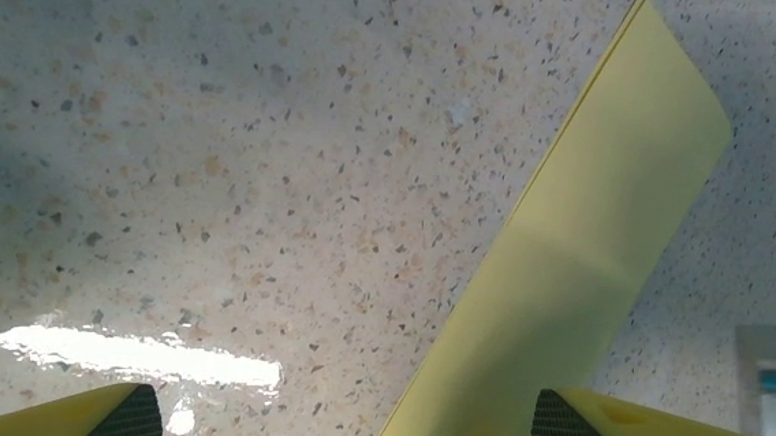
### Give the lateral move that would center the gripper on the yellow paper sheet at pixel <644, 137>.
11.3cm to the right

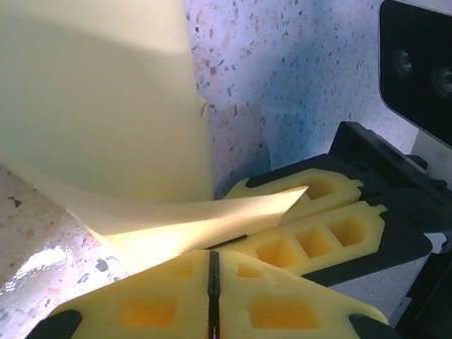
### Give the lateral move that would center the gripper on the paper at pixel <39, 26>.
3.5cm to the left

